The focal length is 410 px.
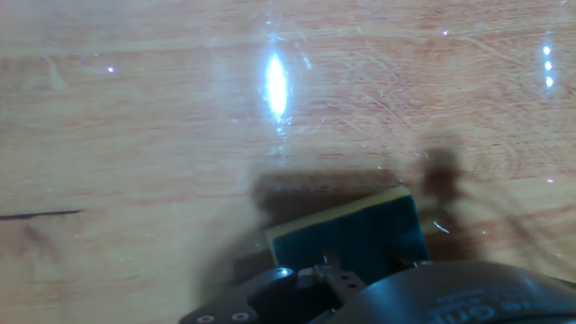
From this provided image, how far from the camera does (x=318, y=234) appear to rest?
0.25 meters

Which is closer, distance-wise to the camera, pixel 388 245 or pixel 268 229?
pixel 388 245

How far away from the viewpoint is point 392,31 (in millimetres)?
274

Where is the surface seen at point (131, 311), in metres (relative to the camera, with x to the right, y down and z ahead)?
(-0.110, 0.101, 0.279)

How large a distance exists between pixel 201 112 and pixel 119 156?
6.1 cm

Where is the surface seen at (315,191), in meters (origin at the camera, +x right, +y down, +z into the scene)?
(0.015, 0.019, 0.279)

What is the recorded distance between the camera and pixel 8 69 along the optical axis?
0.27m

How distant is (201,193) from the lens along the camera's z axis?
276mm

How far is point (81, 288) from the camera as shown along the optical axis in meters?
0.28

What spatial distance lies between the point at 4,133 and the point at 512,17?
34.7cm

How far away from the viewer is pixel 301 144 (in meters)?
0.28

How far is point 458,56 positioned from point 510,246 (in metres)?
0.14

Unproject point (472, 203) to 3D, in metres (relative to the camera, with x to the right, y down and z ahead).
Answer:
(0.124, 0.028, 0.284)

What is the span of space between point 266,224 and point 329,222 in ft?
0.16

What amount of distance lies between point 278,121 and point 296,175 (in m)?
0.04

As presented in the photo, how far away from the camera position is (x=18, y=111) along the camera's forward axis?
0.27 meters

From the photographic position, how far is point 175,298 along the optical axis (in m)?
0.28

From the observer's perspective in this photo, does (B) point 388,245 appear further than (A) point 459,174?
No

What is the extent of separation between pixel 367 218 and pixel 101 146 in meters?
0.18

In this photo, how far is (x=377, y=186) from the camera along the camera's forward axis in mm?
281
